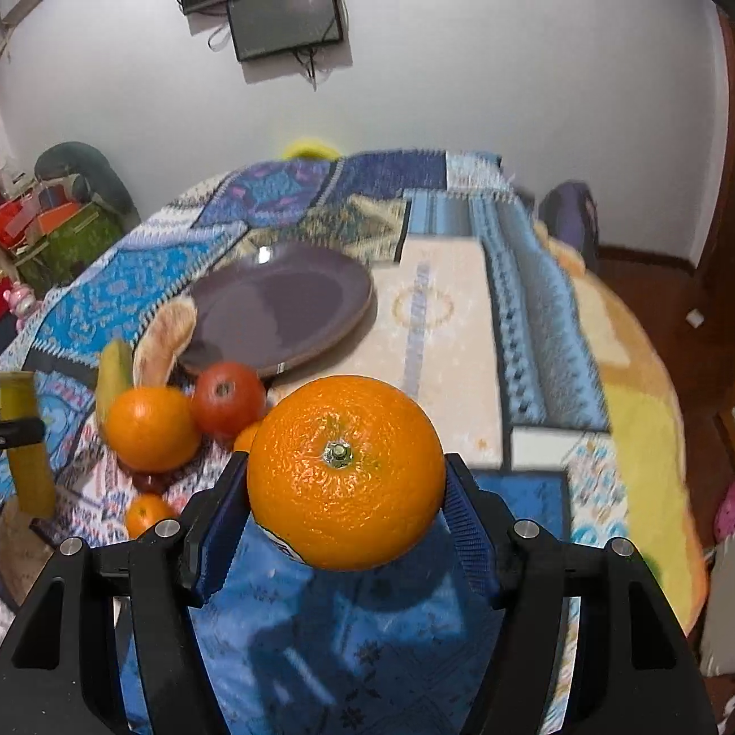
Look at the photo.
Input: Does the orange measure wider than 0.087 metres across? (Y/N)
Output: N
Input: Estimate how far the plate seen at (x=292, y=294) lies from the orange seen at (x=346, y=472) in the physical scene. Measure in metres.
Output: I'd say 0.261 metres.
